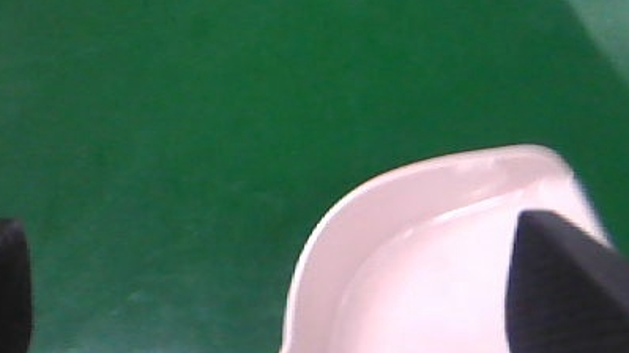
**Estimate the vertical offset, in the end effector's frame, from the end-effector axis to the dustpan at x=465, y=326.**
Down: 176 mm.

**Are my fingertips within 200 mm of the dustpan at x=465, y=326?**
No.

